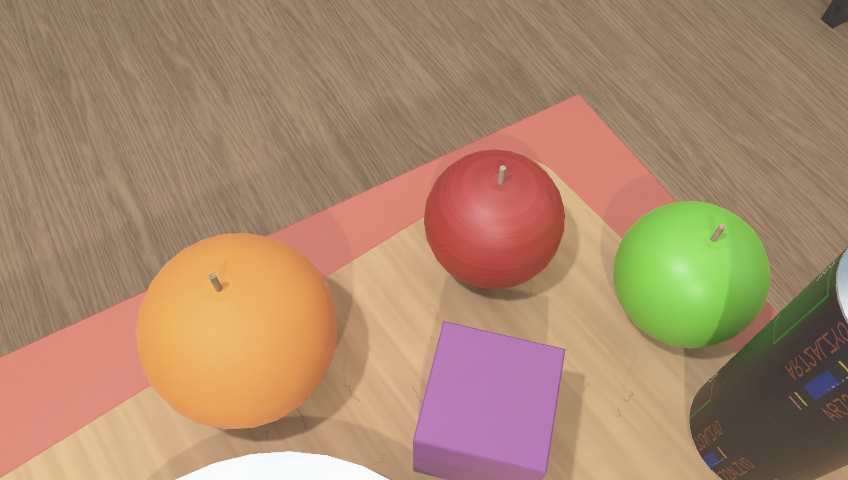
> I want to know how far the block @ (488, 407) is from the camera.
26.2 centimetres
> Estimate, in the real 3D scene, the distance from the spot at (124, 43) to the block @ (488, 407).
134.0 centimetres
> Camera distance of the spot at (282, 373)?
26.1 centimetres
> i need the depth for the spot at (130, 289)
109.7 centimetres
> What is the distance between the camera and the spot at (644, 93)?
131.6 centimetres
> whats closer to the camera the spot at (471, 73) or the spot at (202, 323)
the spot at (202, 323)
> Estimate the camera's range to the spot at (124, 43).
137.0 centimetres
